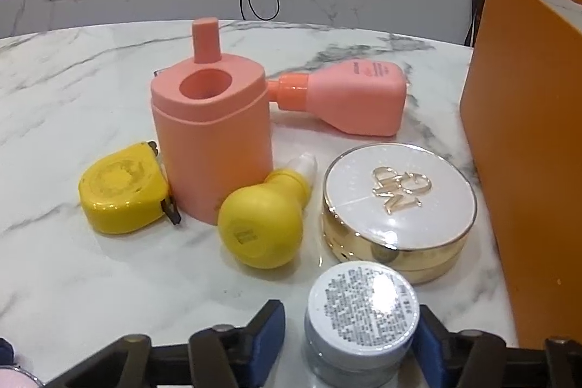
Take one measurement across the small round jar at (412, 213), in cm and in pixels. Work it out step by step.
Actual span ≈ 6.3 cm
Endpoints: (323, 185), (468, 232)
Apparent span = sqrt((468 - 323)^2 + (232 - 185)^2) = 152 px
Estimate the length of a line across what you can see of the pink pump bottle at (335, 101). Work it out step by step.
Actual span ≈ 4.1 cm
Endpoints: (333, 126), (339, 63)
Apparent span = sqrt((339 - 333)^2 + (126 - 63)^2) = 63 px
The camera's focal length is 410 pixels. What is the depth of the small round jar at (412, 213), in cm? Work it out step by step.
Depth = focal length * actual span / apparent span = 410 * 6.3 / 152 = 17.0 cm
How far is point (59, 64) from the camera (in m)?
0.343
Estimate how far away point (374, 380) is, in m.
0.129
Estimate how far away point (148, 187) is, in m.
0.184
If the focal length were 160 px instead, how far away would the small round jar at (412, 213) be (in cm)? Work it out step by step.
Depth = focal length * actual span / apparent span = 160 * 6.3 / 152 = 6.6 cm
